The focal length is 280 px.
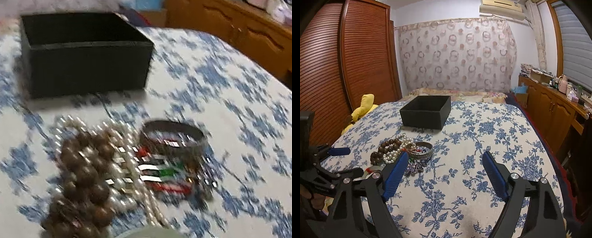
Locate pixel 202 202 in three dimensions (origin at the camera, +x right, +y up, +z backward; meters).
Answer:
(0.044, -0.060, -0.200)

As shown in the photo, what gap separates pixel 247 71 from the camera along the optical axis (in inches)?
17.70

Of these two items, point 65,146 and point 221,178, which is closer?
point 65,146

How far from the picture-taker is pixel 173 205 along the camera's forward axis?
19.2 centimetres

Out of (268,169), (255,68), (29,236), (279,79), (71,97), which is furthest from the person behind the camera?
(279,79)

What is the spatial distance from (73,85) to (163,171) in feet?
0.424

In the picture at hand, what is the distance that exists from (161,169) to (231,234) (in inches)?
2.79

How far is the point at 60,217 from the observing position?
0.148 metres

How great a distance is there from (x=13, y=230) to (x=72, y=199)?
43 mm

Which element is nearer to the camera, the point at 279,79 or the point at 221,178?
the point at 221,178

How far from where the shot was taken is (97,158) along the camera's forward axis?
189mm

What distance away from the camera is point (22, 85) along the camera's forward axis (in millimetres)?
279

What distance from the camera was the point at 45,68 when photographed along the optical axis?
244mm

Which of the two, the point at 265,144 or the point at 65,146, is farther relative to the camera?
the point at 265,144

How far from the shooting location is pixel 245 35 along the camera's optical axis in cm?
148.8

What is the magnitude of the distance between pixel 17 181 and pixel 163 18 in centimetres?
199.4

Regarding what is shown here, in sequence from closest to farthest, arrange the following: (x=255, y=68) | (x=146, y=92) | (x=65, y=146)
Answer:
(x=65, y=146) → (x=146, y=92) → (x=255, y=68)

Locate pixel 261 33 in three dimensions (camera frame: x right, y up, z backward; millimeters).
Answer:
(648, 483, -1398)

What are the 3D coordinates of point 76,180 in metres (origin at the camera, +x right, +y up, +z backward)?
(-0.043, -0.037, -0.163)

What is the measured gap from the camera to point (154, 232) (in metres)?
0.161

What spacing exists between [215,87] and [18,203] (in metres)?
0.288

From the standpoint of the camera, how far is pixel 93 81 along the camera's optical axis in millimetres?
278

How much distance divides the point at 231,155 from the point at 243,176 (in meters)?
0.026
